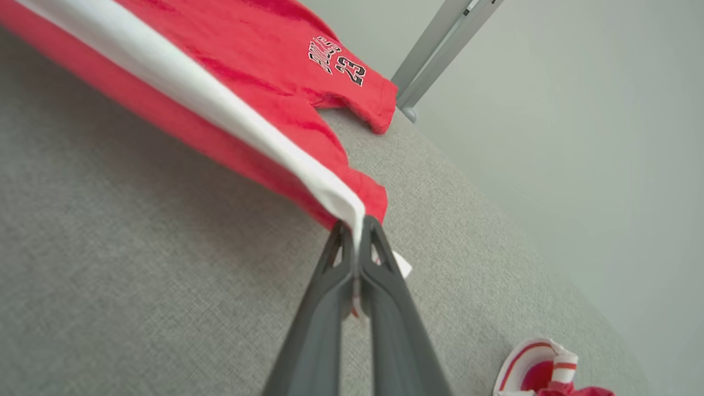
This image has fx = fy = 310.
Operator: between the spot at (413, 103) and the grey metal post at (455, 37) which is further from camera
A) the grey metal post at (455, 37)
B) the spot at (413, 103)
Robot: B)
Operator: How do the spot at (482, 247) and the garment at (244, 45) compare, which is closer to the camera?
A) the spot at (482, 247)
B) the garment at (244, 45)
Robot: B)
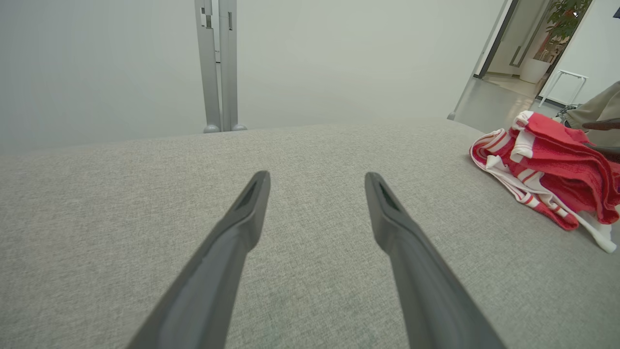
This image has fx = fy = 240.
Operator: between the garment at (552, 165) and the grey metal post at (225, 63) which is further from camera
A) the grey metal post
B) the garment
Robot: A)
Operator: How do the spot at (107, 220) and the spot at (528, 141) compare, which is closer to the camera?
A) the spot at (528, 141)
B) the spot at (107, 220)
Robot: B)
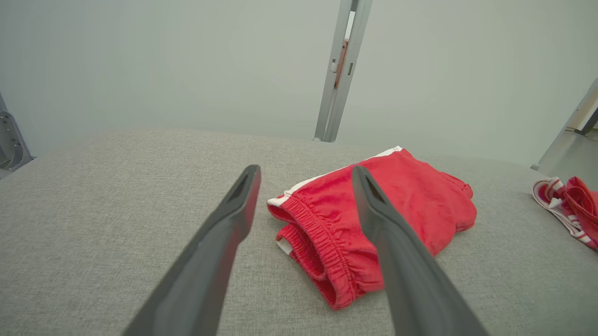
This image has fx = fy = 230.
Operator: between the spot at (451, 206) and the spot at (123, 262) which is further from camera
A) the spot at (123, 262)
B) the spot at (451, 206)
Robot: B)
Operator: How do the shorts at (420, 200) and the spot at (177, 157) compare, which is closer to the camera?
A) the shorts at (420, 200)
B) the spot at (177, 157)
Robot: A)
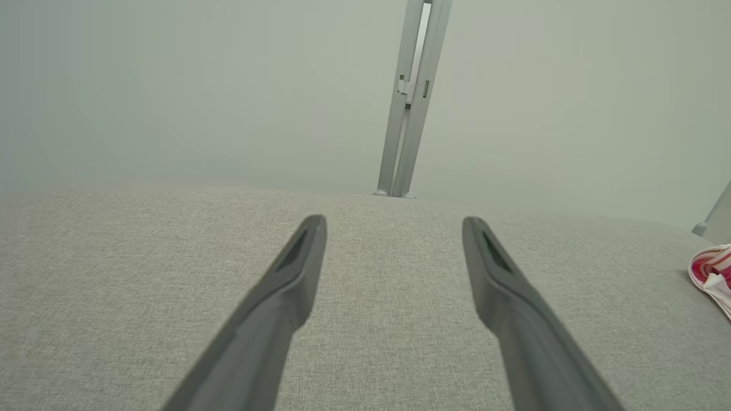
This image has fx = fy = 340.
Operator: between the spot at (497, 219) and the spot at (629, 135) which is further from camera
A) the spot at (497, 219)
B) the spot at (629, 135)
Robot: B)
Operator: How do the spot at (274, 14) and the spot at (605, 334) compare, which is closer to the camera?
A) the spot at (605, 334)
B) the spot at (274, 14)
Robot: A)
